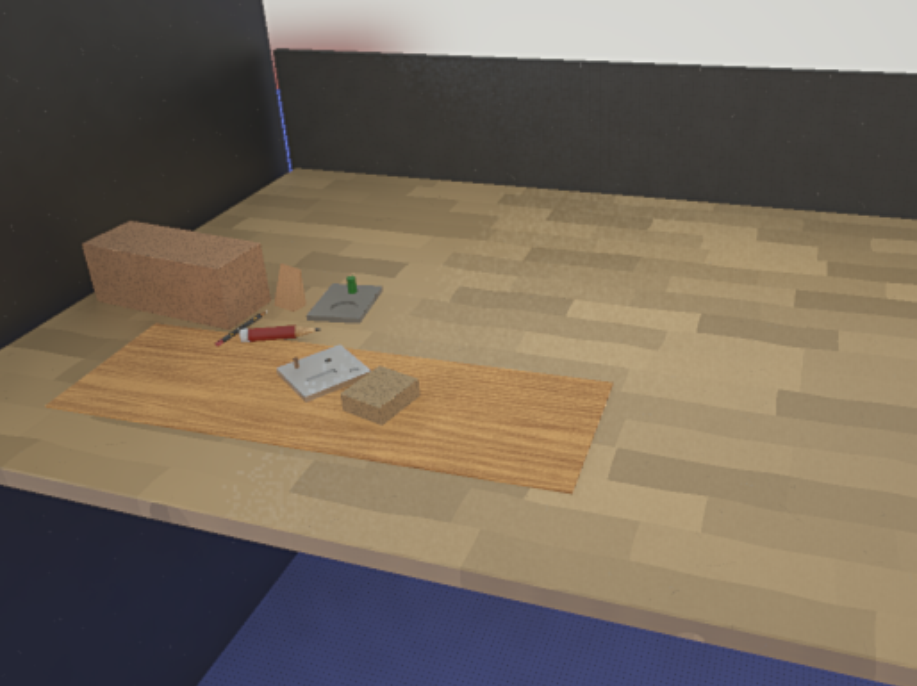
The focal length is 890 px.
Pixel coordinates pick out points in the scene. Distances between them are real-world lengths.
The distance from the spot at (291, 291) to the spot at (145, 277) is 21 cm.
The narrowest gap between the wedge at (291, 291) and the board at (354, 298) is 2 cm.
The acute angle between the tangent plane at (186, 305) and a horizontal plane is 90 deg.
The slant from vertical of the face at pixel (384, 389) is 89 deg.
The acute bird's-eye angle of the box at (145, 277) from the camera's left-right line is 28 deg.
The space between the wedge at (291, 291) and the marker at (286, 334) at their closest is 7 cm.
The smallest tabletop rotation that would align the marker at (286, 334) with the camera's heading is 90 deg.
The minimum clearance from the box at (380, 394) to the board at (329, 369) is 2 cm.
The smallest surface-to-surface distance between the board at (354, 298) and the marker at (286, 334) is 4 cm.
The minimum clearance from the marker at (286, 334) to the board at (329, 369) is 5 cm.
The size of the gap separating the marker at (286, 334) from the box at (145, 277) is 4 cm.
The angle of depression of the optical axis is 30 deg.
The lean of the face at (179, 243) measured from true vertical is 90 deg.
